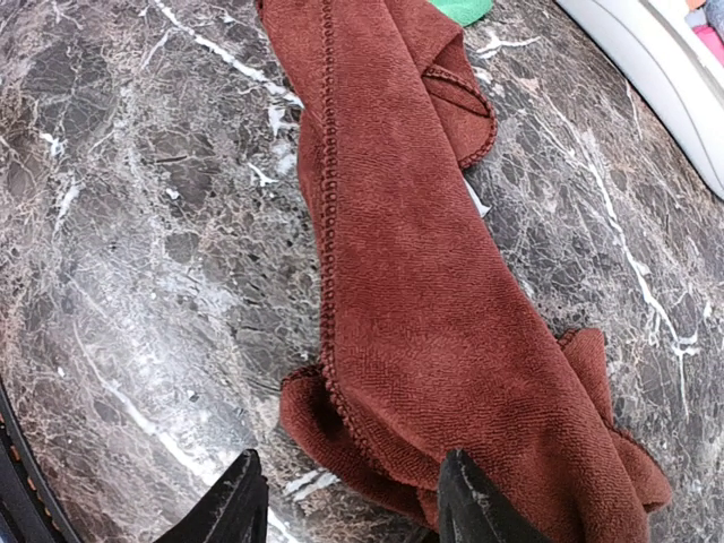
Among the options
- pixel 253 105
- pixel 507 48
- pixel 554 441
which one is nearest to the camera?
pixel 554 441

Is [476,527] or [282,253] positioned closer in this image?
[476,527]

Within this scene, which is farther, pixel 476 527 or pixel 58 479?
pixel 58 479

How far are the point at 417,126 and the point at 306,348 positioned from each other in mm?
107

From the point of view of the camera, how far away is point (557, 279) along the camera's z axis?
0.594ft

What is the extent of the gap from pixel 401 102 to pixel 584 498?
0.605ft

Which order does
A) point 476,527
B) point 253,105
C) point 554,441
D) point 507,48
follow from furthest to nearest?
point 507,48 → point 253,105 → point 554,441 → point 476,527

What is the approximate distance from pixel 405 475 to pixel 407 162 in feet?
0.408

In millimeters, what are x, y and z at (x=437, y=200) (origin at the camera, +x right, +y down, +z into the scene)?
(35, -29, 154)

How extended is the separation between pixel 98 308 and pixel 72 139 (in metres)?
0.106

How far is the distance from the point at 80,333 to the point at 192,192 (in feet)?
0.290

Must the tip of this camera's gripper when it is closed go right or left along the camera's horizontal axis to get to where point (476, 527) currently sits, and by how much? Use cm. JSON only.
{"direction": "right", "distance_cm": 2.5}

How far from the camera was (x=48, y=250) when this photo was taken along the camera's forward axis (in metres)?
0.160

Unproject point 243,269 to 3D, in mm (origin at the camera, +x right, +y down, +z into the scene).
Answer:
(-48, -1, 168)

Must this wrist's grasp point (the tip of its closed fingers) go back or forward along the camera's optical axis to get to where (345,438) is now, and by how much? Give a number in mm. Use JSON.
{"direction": "forward", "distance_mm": 46}

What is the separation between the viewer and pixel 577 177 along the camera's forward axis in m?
0.199

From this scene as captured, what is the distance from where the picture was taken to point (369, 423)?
134mm

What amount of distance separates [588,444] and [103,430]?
20.8cm

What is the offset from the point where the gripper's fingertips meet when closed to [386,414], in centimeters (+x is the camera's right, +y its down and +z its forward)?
(1.2, -0.1, 3.9)

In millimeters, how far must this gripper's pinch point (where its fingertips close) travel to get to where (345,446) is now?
48

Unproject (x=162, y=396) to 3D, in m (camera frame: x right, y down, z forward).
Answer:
(-0.083, 0.054, 0.150)

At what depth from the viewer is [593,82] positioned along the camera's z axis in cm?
22.6

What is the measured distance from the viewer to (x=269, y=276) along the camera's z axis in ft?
0.553

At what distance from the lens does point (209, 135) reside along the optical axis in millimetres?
184

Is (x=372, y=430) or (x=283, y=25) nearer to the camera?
(x=372, y=430)

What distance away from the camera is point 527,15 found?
0.781 feet

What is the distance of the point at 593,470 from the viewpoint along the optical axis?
0.389ft
